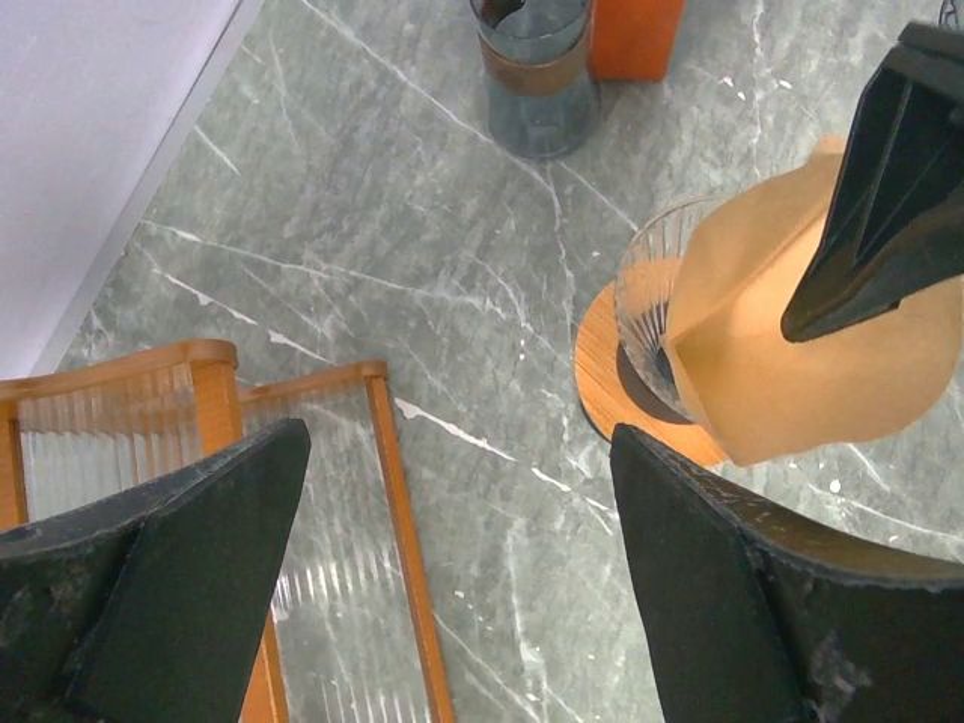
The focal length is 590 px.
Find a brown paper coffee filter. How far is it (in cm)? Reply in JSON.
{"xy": [741, 274], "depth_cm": 22.6}
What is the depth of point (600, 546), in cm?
40.5
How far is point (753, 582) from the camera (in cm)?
8.1
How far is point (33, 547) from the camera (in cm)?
7.1
